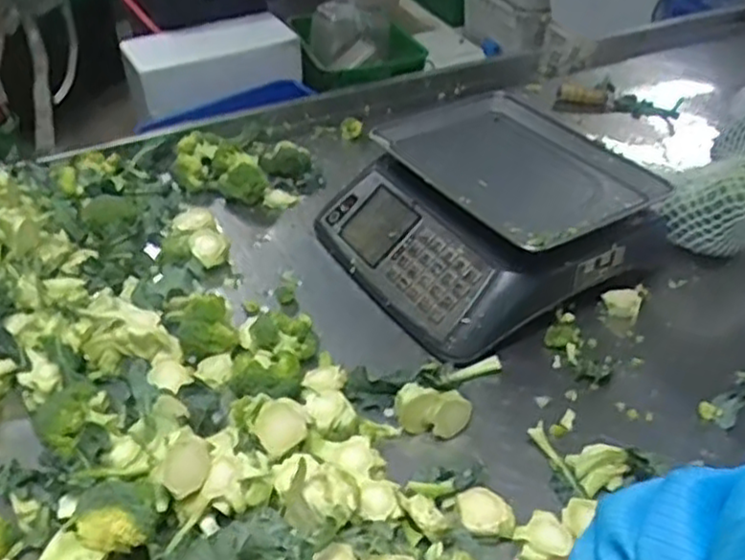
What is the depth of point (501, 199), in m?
0.862
